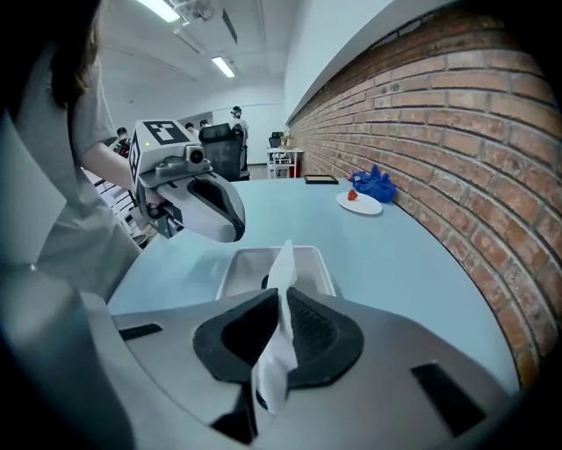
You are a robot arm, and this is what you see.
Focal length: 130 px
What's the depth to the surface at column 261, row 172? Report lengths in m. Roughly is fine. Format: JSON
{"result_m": 3.59}
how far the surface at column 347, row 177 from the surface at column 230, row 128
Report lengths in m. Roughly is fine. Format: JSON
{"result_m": 1.20}
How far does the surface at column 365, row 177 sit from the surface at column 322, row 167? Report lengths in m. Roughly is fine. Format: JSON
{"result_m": 0.79}
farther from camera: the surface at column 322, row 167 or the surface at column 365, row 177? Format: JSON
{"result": "surface at column 322, row 167"}
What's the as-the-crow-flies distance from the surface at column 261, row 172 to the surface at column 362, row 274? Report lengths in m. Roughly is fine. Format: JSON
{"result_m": 3.81}
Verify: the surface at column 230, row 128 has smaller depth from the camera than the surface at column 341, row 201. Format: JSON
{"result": false}
